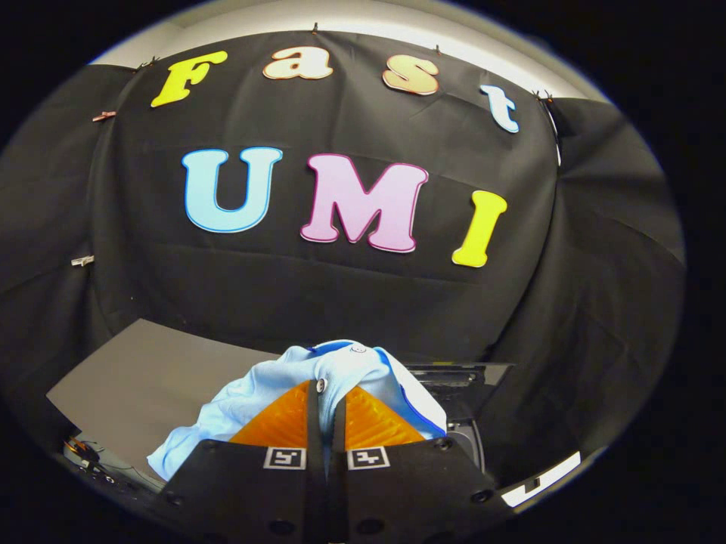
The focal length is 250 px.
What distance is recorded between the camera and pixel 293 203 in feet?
2.297

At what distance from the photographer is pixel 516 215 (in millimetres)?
777

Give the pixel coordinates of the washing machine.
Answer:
(468, 378)

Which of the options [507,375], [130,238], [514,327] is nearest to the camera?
[507,375]

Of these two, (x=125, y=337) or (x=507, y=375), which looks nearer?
(x=507, y=375)

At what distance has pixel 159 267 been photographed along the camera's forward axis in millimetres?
704

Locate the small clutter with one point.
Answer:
(86, 453)

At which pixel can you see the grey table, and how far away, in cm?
[143, 378], 40.0 cm

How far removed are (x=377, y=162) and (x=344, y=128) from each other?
0.509 feet

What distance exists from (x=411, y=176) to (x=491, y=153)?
334 millimetres

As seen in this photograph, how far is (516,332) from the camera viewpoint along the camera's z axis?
899 mm

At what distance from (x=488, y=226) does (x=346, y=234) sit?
1.645 feet

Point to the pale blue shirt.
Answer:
(332, 366)

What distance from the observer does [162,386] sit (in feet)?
1.343

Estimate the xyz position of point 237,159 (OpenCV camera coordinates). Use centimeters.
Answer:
(-36.2, -39.7, 60.6)

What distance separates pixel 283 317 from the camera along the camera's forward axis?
0.850m

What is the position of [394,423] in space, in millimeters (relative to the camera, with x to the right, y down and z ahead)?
(16, 72, 85)

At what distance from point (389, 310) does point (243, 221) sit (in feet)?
1.982

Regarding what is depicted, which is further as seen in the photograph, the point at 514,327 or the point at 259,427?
the point at 514,327

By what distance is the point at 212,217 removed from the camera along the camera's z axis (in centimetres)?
66.8

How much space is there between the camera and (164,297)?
75.5cm
